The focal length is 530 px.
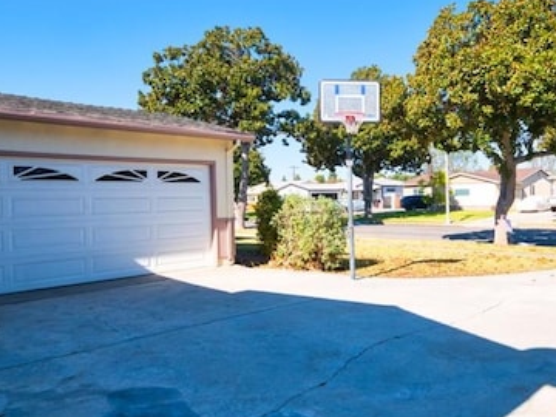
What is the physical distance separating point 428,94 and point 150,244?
8.73 meters

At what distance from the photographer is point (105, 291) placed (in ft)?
31.1

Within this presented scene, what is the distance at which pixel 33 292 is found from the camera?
9472mm

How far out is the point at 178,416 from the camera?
3.96 metres

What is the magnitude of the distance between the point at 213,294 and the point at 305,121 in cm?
2392

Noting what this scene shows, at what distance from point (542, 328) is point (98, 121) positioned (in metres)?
8.10

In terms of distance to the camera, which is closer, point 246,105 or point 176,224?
point 176,224

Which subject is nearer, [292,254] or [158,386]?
[158,386]

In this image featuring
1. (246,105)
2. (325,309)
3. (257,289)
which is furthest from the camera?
(246,105)

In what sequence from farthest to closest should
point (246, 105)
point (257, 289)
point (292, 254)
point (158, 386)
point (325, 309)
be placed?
point (246, 105) > point (292, 254) > point (257, 289) > point (325, 309) > point (158, 386)

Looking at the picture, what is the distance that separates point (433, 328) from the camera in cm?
601

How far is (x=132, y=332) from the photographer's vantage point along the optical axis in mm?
6480

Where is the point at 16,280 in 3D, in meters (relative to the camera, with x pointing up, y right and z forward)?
(-1.19, -4.23, 9.54)

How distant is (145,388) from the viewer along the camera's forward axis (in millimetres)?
4590

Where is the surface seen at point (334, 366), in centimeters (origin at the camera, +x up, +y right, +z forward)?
(-146, 52, 484)

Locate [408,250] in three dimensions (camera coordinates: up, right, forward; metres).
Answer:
(-1.25, 3.85, 15.27)

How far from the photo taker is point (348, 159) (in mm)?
10277

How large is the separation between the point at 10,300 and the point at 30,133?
9.28ft

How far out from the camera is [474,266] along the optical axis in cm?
1121

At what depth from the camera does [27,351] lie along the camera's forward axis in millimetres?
5918

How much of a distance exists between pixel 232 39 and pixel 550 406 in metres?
29.3

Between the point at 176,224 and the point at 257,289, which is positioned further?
the point at 176,224

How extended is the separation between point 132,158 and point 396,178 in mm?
63674
